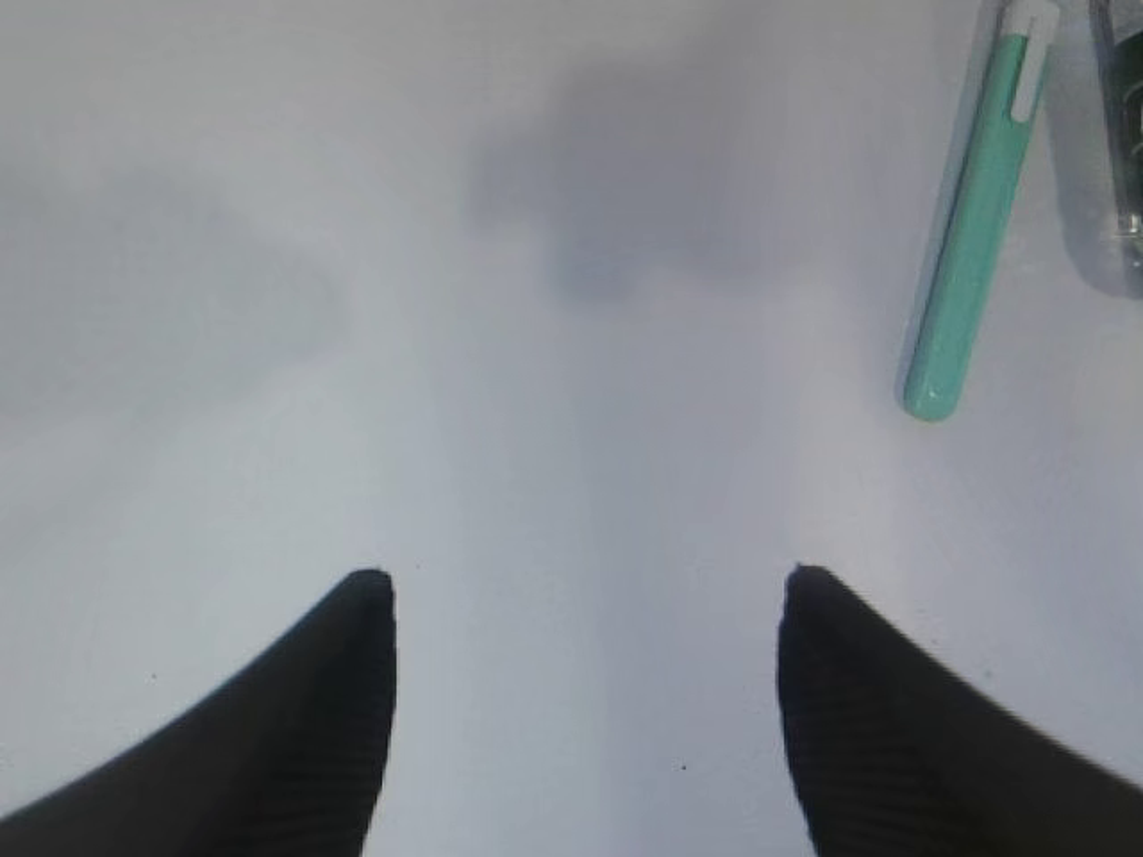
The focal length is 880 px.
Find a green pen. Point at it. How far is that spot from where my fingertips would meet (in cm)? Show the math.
Where the fingertips would meet: pixel (591, 658), depth ≈ 12.0 cm
Green pen: pixel (1002, 129), depth ≈ 26.2 cm
Ahead = object depth - fingertip depth = 26.2 - 12.0 = 14.2 cm
Right of the fingertips ≈ 12.5 cm
Down from the fingertips ≈ -11.5 cm
Straight-line distance = sqrt(ahead^2 + right^2 + down^2) = sqrt(14.2^2 + 12.5^2 + (-11.5)^2) = 22.1 cm
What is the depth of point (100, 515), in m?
0.246
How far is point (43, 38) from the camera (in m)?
0.233
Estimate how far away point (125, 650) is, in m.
0.251
